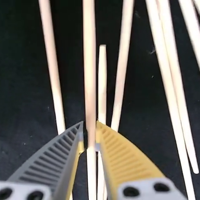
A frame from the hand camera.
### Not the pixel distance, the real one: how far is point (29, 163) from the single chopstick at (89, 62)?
about 74 millimeters

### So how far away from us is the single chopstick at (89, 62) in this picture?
about 130 millimeters

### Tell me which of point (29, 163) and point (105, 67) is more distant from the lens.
point (105, 67)

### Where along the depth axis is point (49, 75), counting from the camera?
about 136 millimeters

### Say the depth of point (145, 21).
about 121 millimeters

